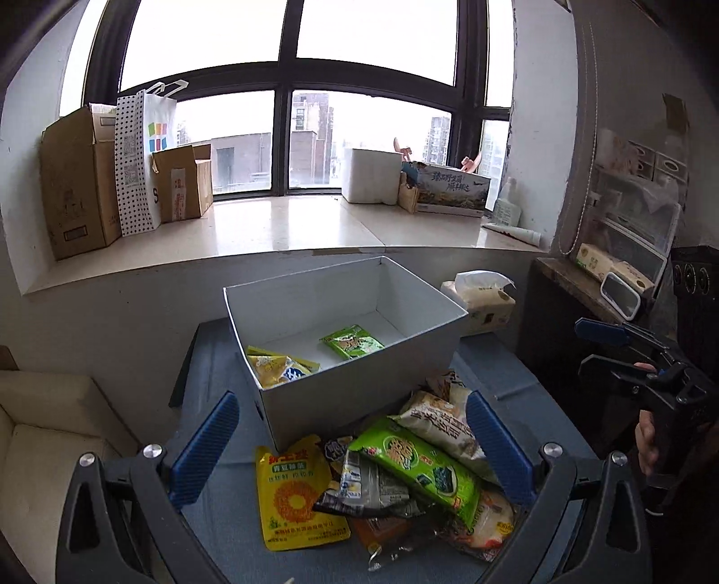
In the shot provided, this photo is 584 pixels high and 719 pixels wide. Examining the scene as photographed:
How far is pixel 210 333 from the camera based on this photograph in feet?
1.530

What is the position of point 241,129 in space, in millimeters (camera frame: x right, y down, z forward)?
(-400, -642, 760)

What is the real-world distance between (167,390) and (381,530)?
1.977ft

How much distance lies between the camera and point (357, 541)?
0.695ft

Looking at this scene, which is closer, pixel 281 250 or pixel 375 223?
pixel 281 250

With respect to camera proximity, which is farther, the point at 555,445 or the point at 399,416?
the point at 399,416

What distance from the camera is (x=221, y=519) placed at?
210mm

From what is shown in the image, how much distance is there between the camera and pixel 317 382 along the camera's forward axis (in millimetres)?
261

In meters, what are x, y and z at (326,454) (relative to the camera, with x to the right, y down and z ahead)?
(-0.030, 0.152, 0.266)

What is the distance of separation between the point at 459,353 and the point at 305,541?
1.287 feet

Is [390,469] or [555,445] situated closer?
[555,445]

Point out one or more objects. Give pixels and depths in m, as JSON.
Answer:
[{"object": "yellow sunflower-print pouch", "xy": [297, 499], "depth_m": 0.234}, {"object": "small green packet", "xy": [352, 342], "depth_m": 0.458}, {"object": "yellow packet", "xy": [279, 366], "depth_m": 0.338}, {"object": "white box", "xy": [360, 373], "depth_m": 0.291}, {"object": "blue table", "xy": [216, 360], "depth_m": 0.412}]

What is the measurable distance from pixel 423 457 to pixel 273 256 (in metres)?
0.397

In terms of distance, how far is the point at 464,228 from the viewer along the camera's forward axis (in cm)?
73.1

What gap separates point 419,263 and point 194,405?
49.5cm

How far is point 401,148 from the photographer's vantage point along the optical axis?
34.03 inches

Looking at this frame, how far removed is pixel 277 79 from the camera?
0.662m

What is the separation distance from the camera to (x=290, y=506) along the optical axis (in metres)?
0.227
